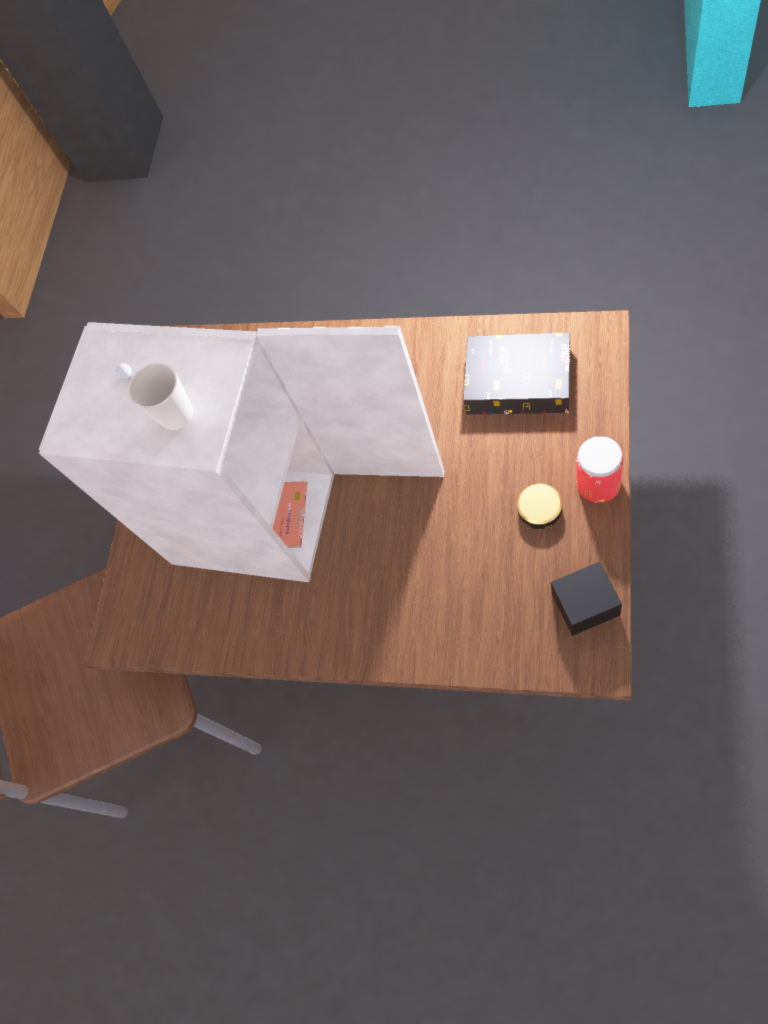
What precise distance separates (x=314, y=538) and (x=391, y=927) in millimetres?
954

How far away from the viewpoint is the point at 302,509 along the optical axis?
181.4 centimetres

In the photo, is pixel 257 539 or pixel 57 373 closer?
pixel 257 539

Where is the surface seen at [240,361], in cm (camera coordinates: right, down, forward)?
(-22.4, -23.5, 139.0)

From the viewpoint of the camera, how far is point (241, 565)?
1757mm

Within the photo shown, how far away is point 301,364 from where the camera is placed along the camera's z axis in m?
1.47

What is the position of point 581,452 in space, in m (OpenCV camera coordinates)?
(0.361, -0.109, 1.631)

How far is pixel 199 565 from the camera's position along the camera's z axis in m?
1.82

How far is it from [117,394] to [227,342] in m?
0.19

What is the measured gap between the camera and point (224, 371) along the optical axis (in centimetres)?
138.9

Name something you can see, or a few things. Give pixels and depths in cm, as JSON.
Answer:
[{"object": "cup", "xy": [156, 390], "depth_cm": 135.2}, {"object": "can", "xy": [539, 506], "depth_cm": 170.3}]

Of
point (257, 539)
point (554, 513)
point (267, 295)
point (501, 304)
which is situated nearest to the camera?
point (257, 539)

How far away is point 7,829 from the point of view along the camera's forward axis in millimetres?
2329

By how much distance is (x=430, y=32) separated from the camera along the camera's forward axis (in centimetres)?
320.1

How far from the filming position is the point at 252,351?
55.17 inches

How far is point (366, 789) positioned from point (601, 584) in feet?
3.04

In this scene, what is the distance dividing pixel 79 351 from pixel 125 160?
77.10 inches

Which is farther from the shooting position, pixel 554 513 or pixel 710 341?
pixel 710 341
